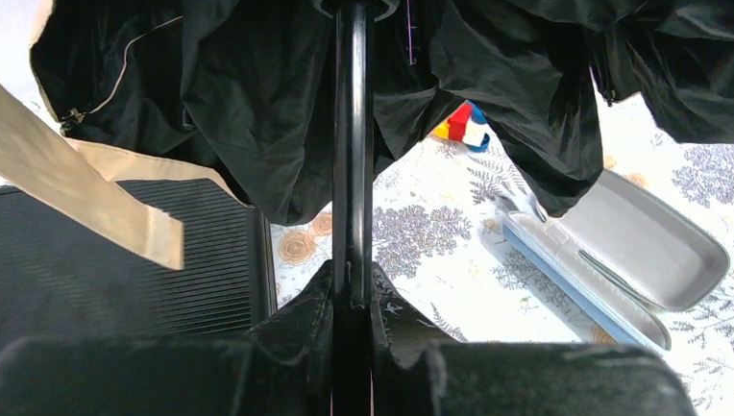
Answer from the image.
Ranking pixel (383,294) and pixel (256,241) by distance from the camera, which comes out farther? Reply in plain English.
Between pixel (383,294) and pixel (256,241), the more distant from the lens is pixel (256,241).

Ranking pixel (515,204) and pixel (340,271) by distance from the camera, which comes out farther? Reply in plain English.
Between pixel (515,204) and pixel (340,271), the more distant from the lens is pixel (515,204).

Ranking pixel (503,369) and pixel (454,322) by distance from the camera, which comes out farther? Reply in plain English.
Between pixel (503,369) and pixel (454,322), the more distant from the lens is pixel (454,322).

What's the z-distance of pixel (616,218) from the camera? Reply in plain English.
The range from the camera to pixel (616,218) is 43.8 cm.

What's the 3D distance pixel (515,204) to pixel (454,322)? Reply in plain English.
A string stretched from pixel (515,204) to pixel (454,322) would measure 16.0 cm.

